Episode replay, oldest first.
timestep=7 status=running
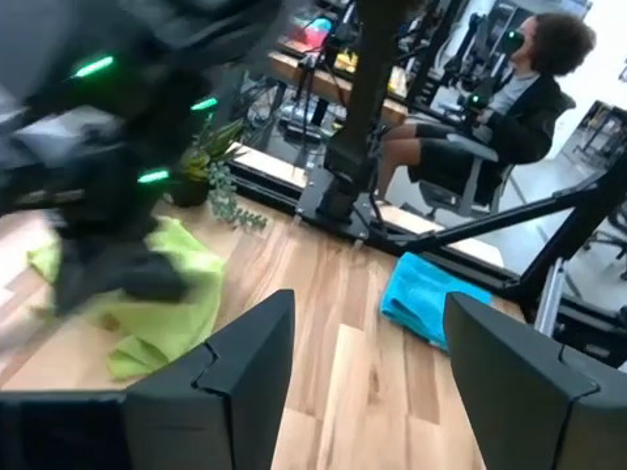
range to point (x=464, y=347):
9 centimeters
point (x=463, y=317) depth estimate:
9 centimeters
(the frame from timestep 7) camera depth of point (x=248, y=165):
80 centimeters
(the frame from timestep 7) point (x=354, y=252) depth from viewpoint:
68 centimeters
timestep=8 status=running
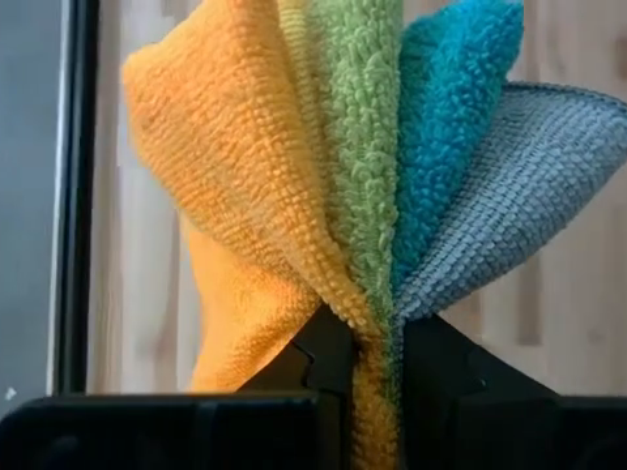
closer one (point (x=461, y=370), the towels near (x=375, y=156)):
Point (x=461, y=370)
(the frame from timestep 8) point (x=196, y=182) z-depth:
11 centimeters
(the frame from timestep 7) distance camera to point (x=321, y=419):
42 centimeters
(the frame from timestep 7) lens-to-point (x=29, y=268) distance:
45 centimeters
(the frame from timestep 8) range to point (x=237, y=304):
11 centimeters
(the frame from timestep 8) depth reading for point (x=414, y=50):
10 centimeters
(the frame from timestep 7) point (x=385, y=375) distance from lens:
49 centimeters
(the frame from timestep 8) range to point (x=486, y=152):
9 centimeters
